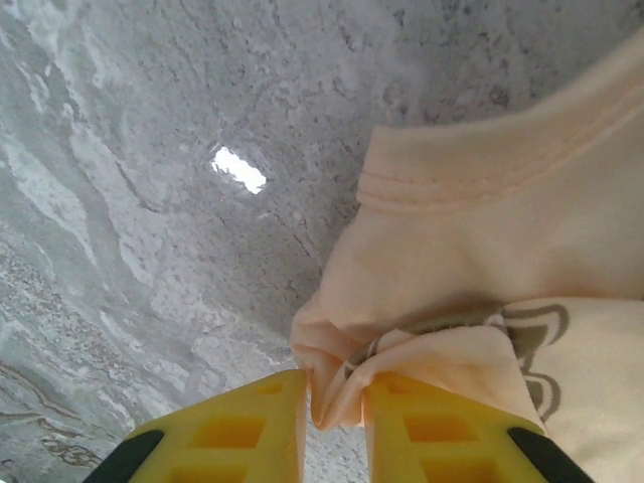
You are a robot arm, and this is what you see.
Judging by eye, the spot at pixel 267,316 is 3.8 inches from the camera.
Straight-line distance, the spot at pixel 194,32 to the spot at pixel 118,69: 0.7 inches.
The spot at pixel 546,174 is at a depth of 2.6 inches.
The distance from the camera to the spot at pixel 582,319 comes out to 3.0 inches.
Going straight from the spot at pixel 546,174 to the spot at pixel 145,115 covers 3.0 inches.
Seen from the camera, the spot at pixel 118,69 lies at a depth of 2.9 inches.
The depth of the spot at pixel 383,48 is 2.6 inches.
